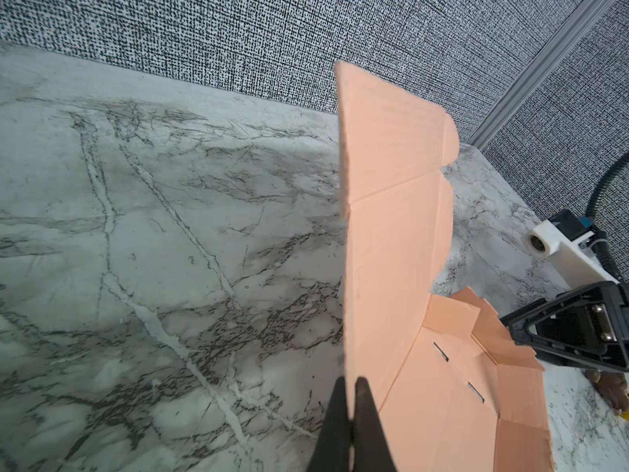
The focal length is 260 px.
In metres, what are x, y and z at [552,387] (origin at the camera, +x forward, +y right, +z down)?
(0.262, 0.266, 0.159)

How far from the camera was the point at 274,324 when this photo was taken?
201 mm

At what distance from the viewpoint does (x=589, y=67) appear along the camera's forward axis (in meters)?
0.510

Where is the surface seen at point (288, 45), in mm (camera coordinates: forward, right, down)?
(388, -34, -254)

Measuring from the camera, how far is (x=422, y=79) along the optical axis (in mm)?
510

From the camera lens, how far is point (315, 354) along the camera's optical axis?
0.198 meters

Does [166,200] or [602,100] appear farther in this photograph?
[602,100]

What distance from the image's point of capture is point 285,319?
0.206 metres

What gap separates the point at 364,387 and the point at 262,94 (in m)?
0.430

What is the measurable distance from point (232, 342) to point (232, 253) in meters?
0.067

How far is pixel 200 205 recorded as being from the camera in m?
0.242

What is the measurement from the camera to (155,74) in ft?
1.181

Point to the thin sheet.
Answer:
[394,228]

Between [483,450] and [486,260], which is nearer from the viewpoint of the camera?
[483,450]

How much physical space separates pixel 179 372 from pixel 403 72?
54.4 centimetres

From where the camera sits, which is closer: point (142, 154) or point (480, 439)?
point (480, 439)

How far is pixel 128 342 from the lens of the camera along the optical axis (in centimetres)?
16.7

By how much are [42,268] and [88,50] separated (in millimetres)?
270
